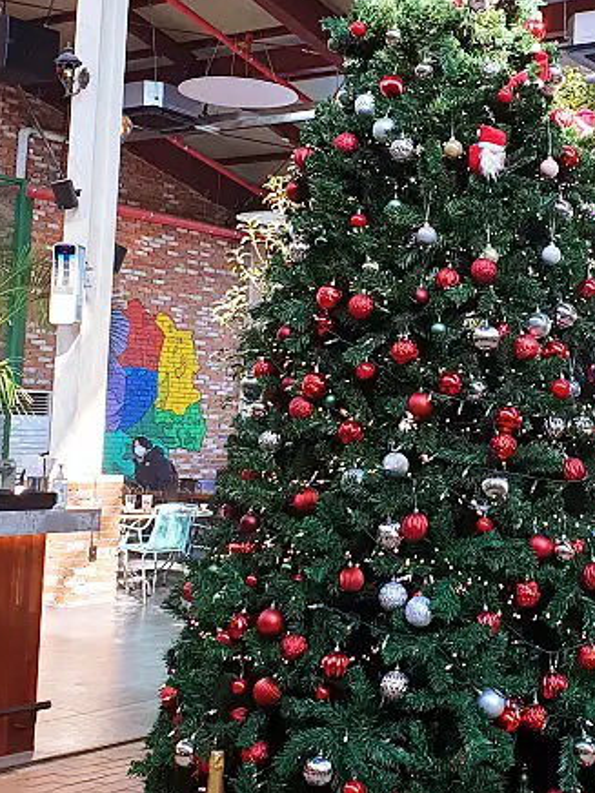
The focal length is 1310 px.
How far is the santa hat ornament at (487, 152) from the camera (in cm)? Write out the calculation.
Edge pixels: (487, 125), (487, 180)
Physical span ≈ 13.4 cm
Span in the image = 180 - 125 = 55 px
Depth = focal length × physical span / span in the image = 1310 × 13.4 / 55 = 319.2 cm
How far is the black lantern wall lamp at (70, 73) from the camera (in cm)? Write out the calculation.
Edge pixels: (58, 54), (82, 91)
Physical span ≈ 29.9 cm
Span in the image = √((82 - 58)² + (91 - 54)²) = 44 px
Depth = focal length × physical span / span in the image = 1310 × 29.9 / 44 = 890.2 cm
